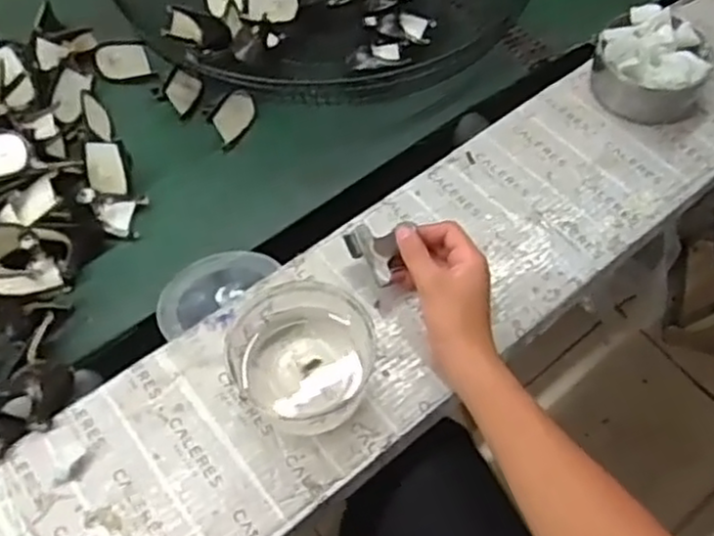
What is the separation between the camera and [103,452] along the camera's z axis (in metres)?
0.599

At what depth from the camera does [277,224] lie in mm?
724

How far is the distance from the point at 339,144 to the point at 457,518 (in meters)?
0.400

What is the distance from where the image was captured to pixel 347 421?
1.982ft

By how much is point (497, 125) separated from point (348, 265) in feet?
0.777

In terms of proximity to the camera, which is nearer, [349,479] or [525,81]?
[349,479]

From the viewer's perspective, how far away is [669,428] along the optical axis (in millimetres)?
1576

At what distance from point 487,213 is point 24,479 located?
465 mm

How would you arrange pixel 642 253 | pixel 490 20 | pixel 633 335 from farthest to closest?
1. pixel 633 335
2. pixel 642 253
3. pixel 490 20

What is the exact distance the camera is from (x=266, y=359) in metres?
0.627

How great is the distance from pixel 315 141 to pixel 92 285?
0.878 ft

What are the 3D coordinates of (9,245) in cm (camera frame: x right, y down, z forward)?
(-31.3, -2.0, 67.8)

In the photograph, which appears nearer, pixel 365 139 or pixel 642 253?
pixel 365 139

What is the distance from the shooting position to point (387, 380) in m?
0.624

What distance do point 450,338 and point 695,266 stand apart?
1.279 metres

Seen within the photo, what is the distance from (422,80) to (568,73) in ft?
0.553

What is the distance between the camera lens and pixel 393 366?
0.629m

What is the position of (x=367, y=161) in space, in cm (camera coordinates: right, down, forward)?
(1.3, -11.1, 75.7)

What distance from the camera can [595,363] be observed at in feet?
5.330

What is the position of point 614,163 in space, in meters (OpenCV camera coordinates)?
(0.269, -0.108, 0.734)

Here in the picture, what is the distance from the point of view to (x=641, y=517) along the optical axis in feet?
1.476

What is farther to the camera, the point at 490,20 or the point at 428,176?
the point at 490,20

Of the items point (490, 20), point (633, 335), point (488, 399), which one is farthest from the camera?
point (633, 335)
